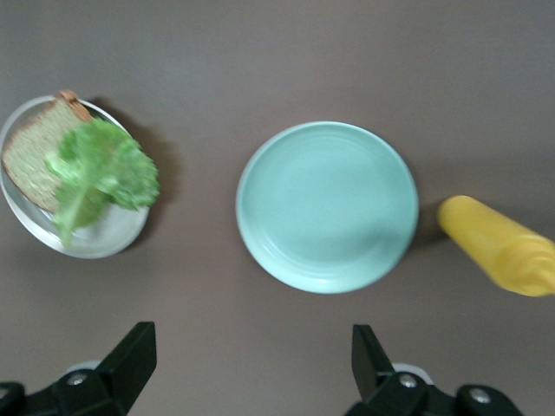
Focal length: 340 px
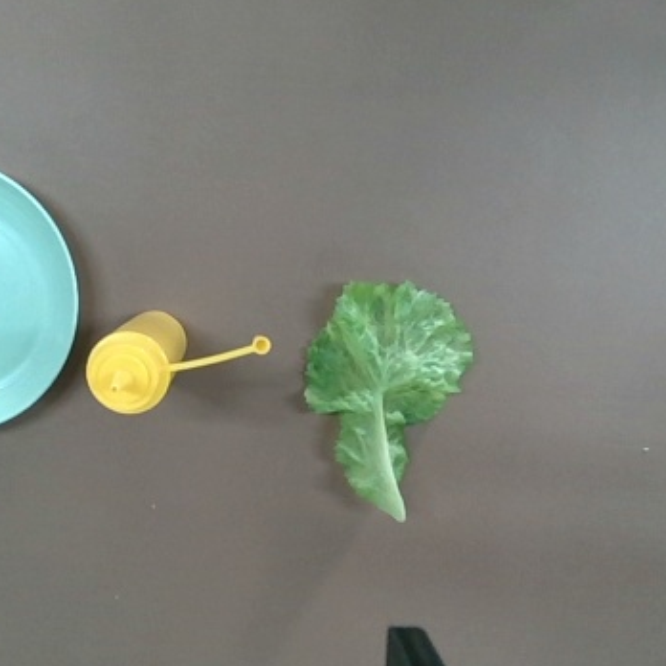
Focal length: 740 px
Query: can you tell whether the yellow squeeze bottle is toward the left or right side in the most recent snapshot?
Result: left
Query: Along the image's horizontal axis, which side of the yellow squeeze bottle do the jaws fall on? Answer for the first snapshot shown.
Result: left
